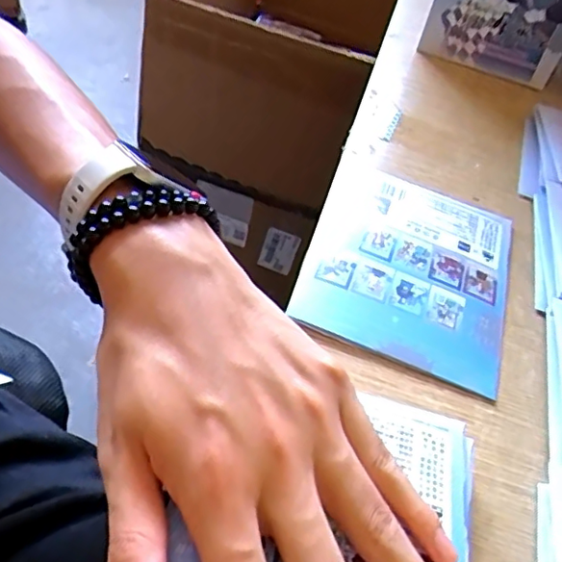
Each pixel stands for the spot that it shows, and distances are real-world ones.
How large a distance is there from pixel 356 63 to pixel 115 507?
0.483 metres

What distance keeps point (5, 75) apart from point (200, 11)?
0.316m

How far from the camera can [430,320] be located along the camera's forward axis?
30.2 centimetres

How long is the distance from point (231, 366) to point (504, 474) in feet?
0.447

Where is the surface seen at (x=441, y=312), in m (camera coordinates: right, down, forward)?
(0.084, 0.016, 0.306)

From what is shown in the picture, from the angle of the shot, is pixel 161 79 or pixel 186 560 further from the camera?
pixel 161 79

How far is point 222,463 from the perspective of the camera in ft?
0.614

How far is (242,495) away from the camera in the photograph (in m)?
0.185

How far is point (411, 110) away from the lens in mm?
444

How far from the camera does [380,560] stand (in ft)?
0.635

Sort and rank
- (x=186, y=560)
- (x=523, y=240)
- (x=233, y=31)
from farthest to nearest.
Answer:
1. (x=233, y=31)
2. (x=523, y=240)
3. (x=186, y=560)

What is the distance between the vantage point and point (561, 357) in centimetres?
28.4

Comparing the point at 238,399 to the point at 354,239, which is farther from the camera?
the point at 354,239

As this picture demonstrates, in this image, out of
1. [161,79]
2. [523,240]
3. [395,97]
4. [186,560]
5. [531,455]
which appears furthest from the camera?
[161,79]

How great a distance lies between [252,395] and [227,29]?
481mm

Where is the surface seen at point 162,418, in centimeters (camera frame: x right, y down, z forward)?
(-3.9, 4.5, 19.3)

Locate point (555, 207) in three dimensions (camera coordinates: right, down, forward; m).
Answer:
(0.171, -0.046, 0.364)

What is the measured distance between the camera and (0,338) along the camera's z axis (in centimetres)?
57.9

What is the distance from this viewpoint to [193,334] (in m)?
0.211

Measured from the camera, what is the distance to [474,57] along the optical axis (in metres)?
0.502

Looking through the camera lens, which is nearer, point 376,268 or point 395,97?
point 376,268

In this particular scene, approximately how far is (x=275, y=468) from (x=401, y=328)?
12.5cm

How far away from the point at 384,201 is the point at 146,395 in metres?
0.212
